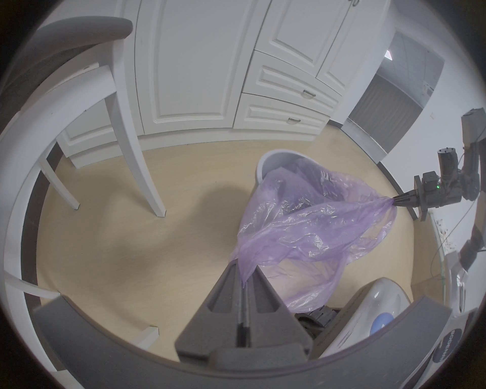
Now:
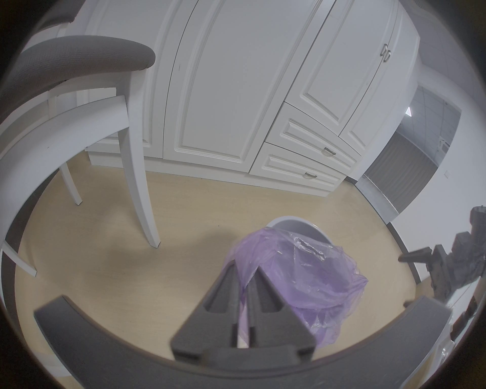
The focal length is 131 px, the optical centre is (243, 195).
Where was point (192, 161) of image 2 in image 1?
[175, 129]
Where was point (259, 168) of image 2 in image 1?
[242, 120]
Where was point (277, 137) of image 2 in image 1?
[253, 85]
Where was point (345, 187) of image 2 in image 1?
[331, 131]
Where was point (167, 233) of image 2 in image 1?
[170, 201]
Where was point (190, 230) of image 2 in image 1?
[191, 192]
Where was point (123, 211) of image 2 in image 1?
[122, 196]
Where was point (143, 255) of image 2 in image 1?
[153, 227]
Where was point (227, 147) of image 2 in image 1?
[205, 106]
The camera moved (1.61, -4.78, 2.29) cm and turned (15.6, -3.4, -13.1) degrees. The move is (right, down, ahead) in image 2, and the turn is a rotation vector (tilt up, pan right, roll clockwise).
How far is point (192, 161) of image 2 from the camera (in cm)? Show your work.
Same point in image 1: (175, 129)
Lens distortion: too large to triangulate
Estimated depth ≈ 54.0 cm
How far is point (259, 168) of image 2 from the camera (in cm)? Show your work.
Same point in image 1: (242, 120)
Lens distortion: too large to triangulate
Estimated depth ≈ 64.5 cm
